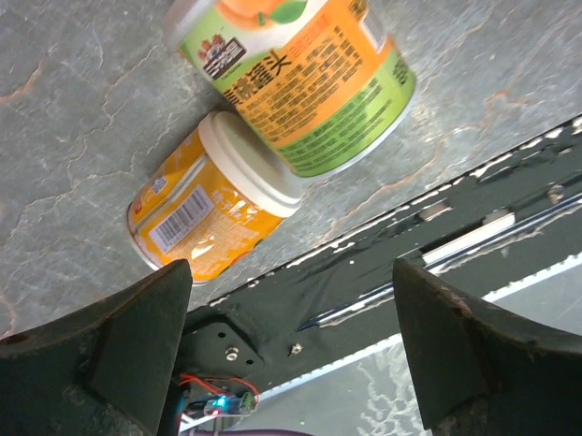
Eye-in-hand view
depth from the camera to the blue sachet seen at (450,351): No blue sachet visible.
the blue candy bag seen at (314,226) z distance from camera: No blue candy bag visible.
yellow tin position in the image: (201,216)
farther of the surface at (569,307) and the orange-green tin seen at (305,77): The surface at (569,307).
